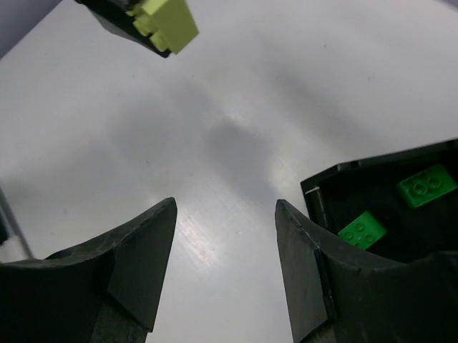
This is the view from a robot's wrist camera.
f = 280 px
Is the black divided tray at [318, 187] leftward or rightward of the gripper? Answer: Right, no doubt.
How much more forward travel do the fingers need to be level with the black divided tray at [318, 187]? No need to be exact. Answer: Approx. 4 in.
